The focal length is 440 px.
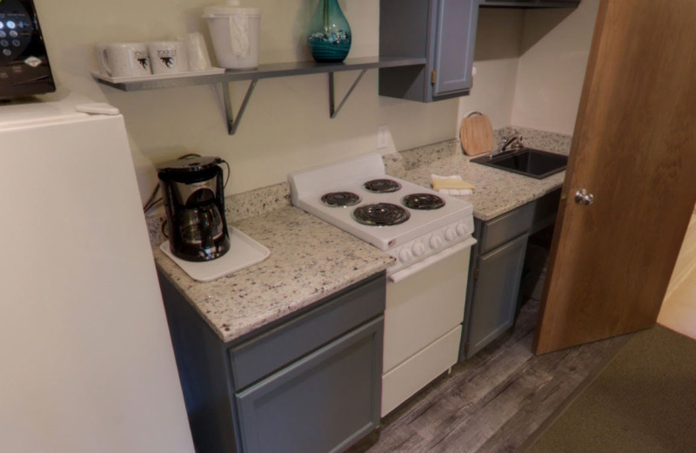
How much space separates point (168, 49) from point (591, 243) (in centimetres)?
190

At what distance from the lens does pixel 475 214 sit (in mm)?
1819

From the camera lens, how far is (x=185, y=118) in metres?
1.54

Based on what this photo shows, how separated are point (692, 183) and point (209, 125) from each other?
7.24 ft

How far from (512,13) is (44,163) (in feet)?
8.17

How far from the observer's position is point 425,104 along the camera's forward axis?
7.62 ft

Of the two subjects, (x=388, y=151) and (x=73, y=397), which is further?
(x=388, y=151)

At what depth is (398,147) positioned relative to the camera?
2299mm

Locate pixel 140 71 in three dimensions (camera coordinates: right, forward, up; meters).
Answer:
(-0.58, 1.23, 0.43)

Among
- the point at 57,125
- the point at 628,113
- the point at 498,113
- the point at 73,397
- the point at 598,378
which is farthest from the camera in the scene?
the point at 498,113

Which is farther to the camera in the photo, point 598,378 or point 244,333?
point 598,378

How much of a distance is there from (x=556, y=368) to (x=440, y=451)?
0.82 meters

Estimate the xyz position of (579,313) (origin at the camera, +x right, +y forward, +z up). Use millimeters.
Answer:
(1169, 2240, -436)

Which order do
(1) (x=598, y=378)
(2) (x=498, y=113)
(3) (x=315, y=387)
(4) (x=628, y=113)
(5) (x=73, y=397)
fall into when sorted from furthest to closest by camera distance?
(2) (x=498, y=113), (1) (x=598, y=378), (4) (x=628, y=113), (3) (x=315, y=387), (5) (x=73, y=397)

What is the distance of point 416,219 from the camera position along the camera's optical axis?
1.68 m

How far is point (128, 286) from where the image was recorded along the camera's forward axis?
3.36 feet

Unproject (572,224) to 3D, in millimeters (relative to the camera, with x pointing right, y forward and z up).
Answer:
(980, 1944, 10)

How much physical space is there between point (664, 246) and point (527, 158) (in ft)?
2.82

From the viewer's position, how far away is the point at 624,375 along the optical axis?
7.18 ft

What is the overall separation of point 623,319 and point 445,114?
57.5 inches

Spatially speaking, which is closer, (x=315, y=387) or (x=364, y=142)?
(x=315, y=387)

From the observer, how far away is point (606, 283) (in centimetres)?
221

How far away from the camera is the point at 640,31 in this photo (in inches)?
66.6
